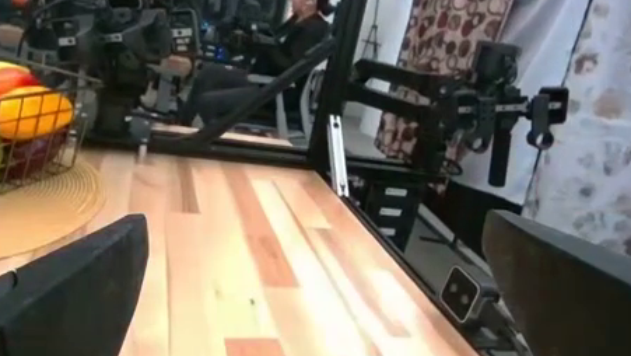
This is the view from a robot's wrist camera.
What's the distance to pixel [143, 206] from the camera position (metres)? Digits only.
0.547
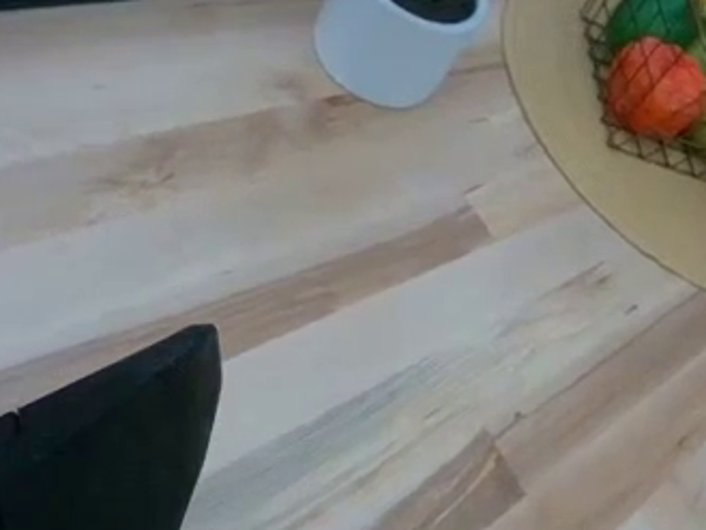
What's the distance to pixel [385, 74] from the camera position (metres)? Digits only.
0.435
